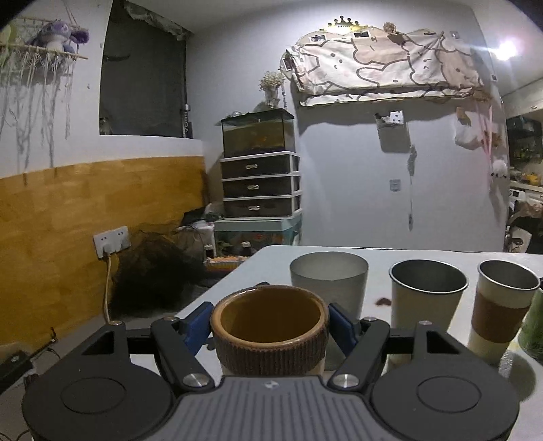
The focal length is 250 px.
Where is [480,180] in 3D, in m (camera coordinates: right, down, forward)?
(0.937, -0.306, 0.810)

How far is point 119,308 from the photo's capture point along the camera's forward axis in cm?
71.4

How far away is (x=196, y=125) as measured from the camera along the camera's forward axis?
3.995ft

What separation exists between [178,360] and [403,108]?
1178 millimetres

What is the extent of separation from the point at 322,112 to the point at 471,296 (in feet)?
3.194

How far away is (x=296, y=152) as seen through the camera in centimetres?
109.5

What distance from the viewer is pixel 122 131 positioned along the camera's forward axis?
2.673 ft

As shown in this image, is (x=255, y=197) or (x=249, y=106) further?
(x=249, y=106)

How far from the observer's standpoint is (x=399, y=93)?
818mm

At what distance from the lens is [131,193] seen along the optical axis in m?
0.836

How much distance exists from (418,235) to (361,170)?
38.9 centimetres

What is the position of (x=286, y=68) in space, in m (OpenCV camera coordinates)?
(0.076, -0.839, 0.959)

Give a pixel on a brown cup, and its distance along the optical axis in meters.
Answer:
[270, 334], 0.161 meters

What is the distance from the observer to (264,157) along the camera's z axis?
952 mm

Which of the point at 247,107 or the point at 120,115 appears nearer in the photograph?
the point at 120,115

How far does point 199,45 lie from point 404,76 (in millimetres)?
1103

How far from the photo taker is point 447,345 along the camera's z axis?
71mm

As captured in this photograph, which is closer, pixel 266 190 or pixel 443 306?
pixel 443 306
